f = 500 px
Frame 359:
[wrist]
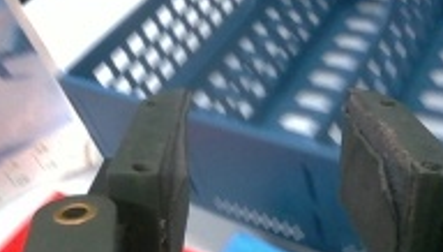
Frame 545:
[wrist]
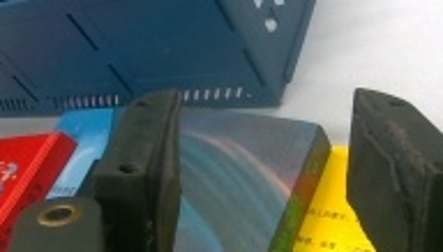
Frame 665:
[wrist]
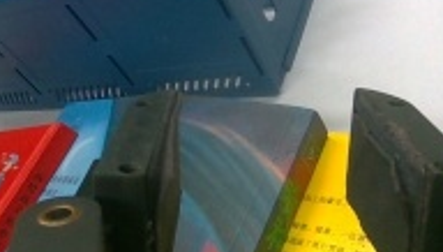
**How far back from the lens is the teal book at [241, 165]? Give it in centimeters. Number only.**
18.4

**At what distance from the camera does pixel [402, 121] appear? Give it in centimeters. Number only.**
8.5

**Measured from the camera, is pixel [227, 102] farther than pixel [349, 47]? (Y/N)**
N

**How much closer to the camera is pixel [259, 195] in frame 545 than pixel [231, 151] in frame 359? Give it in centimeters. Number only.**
7.1

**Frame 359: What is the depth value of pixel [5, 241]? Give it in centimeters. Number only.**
33.0

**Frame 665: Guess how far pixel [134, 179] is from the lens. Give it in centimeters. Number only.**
7.3

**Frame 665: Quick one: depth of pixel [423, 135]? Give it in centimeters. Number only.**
8.0

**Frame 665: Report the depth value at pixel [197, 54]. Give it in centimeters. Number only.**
24.3

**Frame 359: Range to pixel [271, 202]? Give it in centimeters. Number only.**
26.4

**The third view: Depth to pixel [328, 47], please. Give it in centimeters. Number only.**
25.7

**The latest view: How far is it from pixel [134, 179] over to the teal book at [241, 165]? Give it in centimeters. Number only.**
11.4

